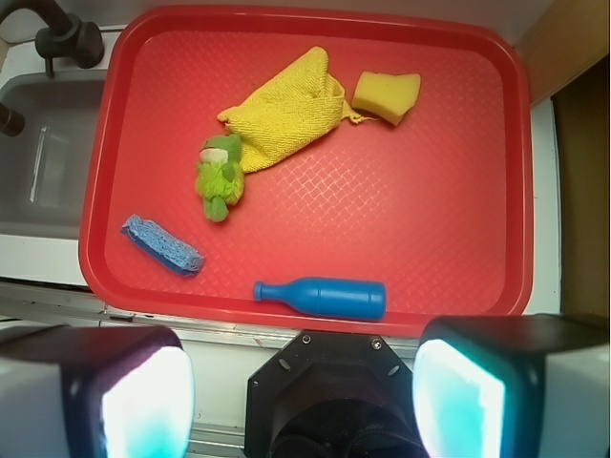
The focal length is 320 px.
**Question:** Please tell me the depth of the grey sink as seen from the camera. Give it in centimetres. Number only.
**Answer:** 31.9

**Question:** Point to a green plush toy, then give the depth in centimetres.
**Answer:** (220, 176), 27.2 cm

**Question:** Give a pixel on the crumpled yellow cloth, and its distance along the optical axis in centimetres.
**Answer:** (284, 110), 28.7 cm

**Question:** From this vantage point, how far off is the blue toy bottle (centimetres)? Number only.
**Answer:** 26.2

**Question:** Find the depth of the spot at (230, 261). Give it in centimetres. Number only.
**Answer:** 29.4

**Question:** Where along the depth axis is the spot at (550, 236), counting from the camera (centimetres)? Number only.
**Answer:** 29.1

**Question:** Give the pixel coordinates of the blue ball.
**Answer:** not in the image

